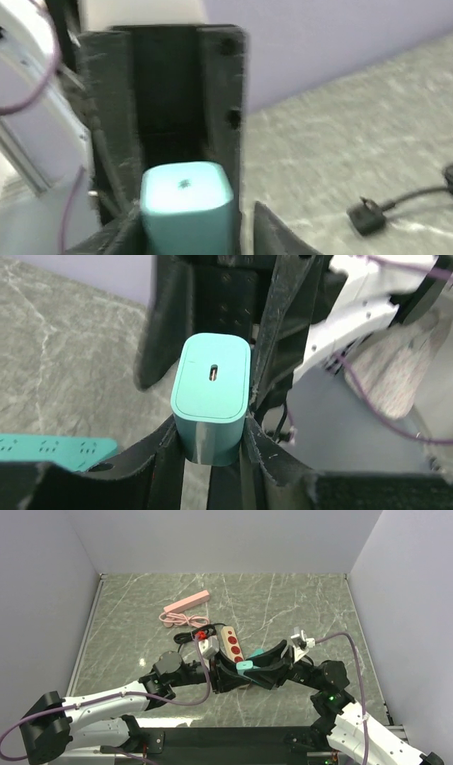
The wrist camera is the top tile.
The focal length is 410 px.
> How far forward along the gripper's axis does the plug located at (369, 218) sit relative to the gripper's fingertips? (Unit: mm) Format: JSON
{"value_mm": 170}
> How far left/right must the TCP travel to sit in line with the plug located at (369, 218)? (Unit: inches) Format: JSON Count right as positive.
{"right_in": 7.2}
